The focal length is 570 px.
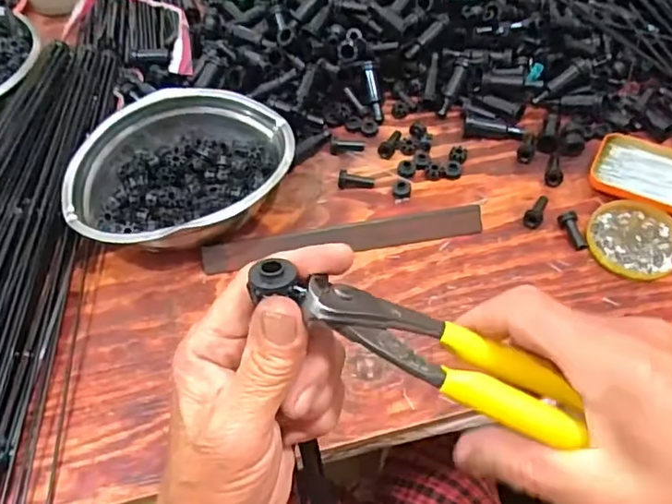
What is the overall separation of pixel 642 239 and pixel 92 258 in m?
0.523

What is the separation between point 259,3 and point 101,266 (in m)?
0.398

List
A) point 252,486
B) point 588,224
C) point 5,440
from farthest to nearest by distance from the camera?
point 588,224 → point 5,440 → point 252,486

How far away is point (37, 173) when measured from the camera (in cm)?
56.3

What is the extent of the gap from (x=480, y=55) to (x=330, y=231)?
0.936 ft

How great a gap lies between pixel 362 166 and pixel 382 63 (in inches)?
5.53

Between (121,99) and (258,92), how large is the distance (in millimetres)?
154

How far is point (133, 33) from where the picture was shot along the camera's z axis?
0.732 metres

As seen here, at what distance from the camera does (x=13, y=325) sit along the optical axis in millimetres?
486

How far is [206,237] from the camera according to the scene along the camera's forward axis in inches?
21.48

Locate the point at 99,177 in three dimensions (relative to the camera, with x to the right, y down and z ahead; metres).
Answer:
(-0.234, -0.074, 0.563)

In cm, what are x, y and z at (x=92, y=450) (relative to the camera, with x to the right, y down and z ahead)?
(-19.0, 15.5, 44.4)

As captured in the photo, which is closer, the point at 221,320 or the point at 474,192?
the point at 221,320

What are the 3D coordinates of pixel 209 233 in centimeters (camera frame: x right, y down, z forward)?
(-12.2, -1.8, 54.7)

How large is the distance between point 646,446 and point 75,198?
50.4cm

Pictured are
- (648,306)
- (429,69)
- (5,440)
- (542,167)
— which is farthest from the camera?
(429,69)

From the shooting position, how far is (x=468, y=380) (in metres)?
0.210

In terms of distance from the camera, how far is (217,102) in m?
0.595

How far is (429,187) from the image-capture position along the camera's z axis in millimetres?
588

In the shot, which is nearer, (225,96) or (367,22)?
(225,96)

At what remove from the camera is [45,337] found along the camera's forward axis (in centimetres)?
49.0

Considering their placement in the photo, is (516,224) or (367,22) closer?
(516,224)

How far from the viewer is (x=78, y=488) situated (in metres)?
0.428
